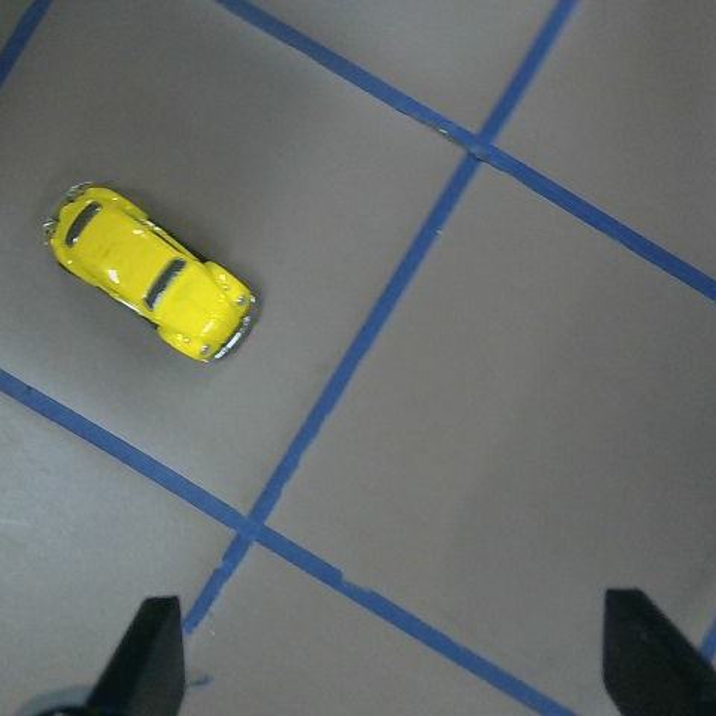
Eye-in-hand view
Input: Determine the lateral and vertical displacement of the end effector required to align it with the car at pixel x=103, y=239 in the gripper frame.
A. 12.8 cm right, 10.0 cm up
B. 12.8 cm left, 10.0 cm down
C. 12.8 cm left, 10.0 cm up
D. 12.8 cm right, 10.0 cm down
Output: C
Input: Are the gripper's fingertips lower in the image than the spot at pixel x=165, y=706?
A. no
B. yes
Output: A
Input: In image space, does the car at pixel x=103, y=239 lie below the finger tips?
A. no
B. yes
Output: A
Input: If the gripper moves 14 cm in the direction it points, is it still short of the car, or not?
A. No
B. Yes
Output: B
